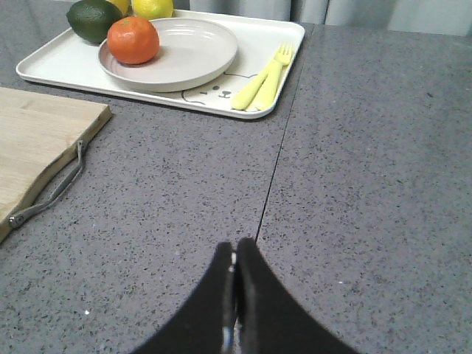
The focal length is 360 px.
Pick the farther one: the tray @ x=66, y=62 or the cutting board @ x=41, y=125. The tray.
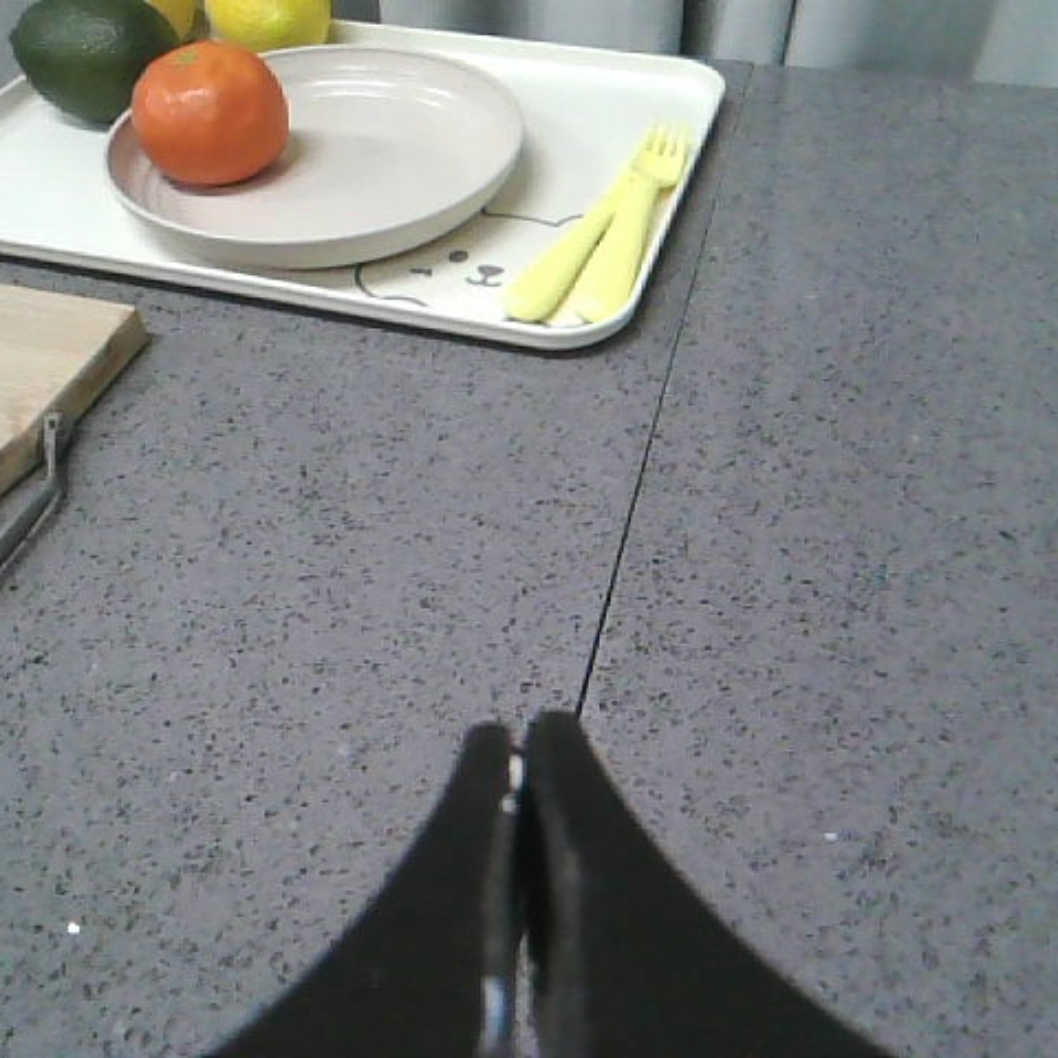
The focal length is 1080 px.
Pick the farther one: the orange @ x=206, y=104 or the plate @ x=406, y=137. The plate.
